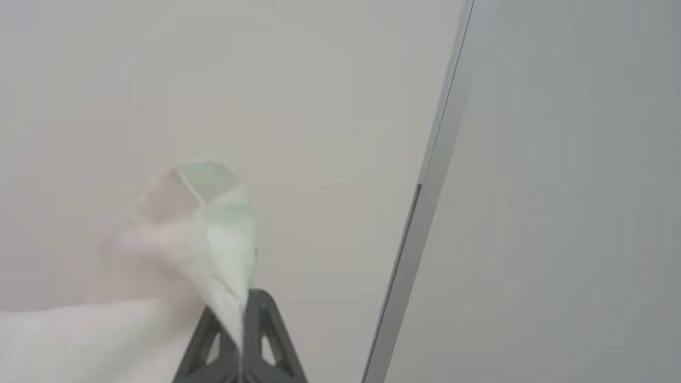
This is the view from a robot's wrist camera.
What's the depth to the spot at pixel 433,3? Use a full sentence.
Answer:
The spot at pixel 433,3 appears at a camera distance of 41.2 cm.
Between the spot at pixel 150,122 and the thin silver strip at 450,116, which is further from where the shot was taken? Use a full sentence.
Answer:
For the thin silver strip at 450,116 versus the spot at pixel 150,122, the deeper object is the thin silver strip at 450,116.
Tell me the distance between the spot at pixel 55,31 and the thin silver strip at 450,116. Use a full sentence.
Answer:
Going straight from the spot at pixel 55,31 to the thin silver strip at 450,116 covers 33.1 cm.
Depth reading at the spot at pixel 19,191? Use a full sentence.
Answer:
Looking through the camera, the spot at pixel 19,191 is about 34.3 cm away.
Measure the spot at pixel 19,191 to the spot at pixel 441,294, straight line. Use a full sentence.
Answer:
Measured point to point, the spot at pixel 19,191 and the spot at pixel 441,294 are 37.2 cm apart.
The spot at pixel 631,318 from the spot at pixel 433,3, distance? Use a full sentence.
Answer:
The spot at pixel 631,318 and the spot at pixel 433,3 sit about 32.8 cm from each other.
